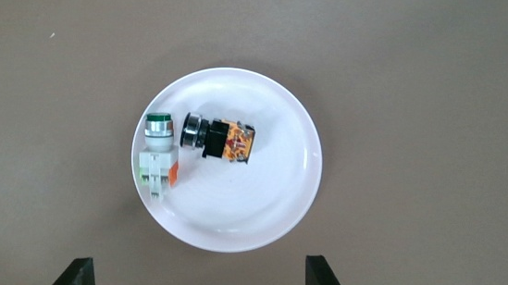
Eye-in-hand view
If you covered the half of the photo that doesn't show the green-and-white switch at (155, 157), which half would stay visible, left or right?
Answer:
Left.
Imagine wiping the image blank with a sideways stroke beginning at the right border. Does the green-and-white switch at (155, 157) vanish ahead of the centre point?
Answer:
No.
